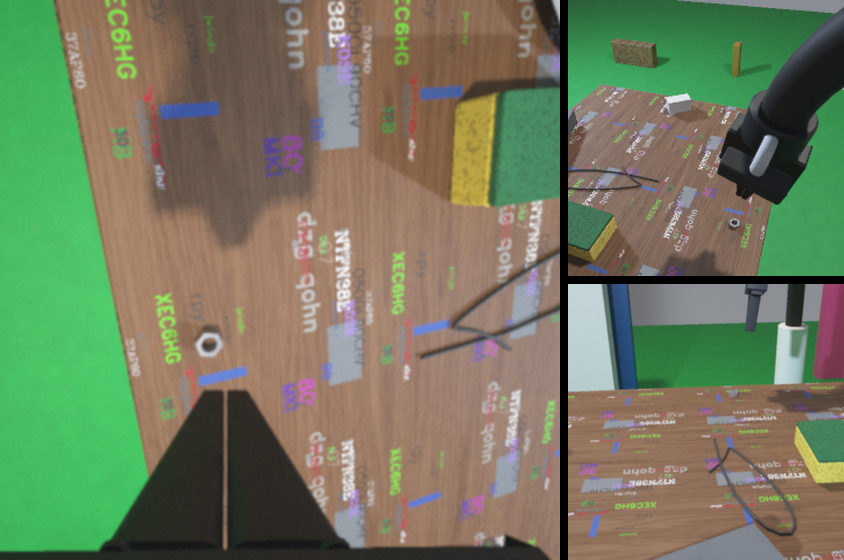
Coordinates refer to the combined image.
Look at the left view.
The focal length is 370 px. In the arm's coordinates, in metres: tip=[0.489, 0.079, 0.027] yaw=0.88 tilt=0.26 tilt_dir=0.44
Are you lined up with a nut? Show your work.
Nut: at (212, 347)
Spot straight below the gripper: (180, 302)
Offset right in the image ≈ 0.020 m
Offset up in the image ≈ -0.032 m
Image right, in the arm's axes = (cos(yaw), sin(yaw)) = (cos(0.88), sin(0.88)) = (0.637, 0.771)
Image up, in the arm's axes = (-sin(yaw), cos(yaw)) = (-0.771, 0.637)
Move = offset right × image right + offset up × image up = 0.020 × (0.637, 0.771) + (-0.032) × (-0.771, 0.637) = (0.037, -0.005) m
Goal = tip + move = (0.489, 0.079) + (0.037, -0.005) = (0.526, 0.074) m
Length of the move = √(0.037² + (-0.005)²) = 0.037 m
Lined up (within 0.02 m)? 0.037 ≥ 0.02, so no
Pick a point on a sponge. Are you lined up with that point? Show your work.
Sponge: at (535, 144)
Spot straight below the gripper: (180, 302)
Offset right in the image ≈ 0.223 m
Offset up in the image ≈ 0.100 m
Image right, in the arm's axes = (cos(yaw), sin(yaw)) = (cos(0.88), sin(0.88)) = (0.637, 0.771)
Image up, in the arm's axes = (-sin(yaw), cos(yaw)) = (-0.771, 0.637)
Move = offset right × image right + offset up × image up = 0.223 × (0.637, 0.771) + 0.100 × (-0.771, 0.637) = (0.065, 0.236) m
Goal = tip + move = (0.489, 0.079) + (0.065, 0.236) = (0.554, 0.315) m
Length of the move = √(0.065² + 0.236²) = 0.245 m
Lined up (within 0.02 m)? 0.245 ≥ 0.02, so no
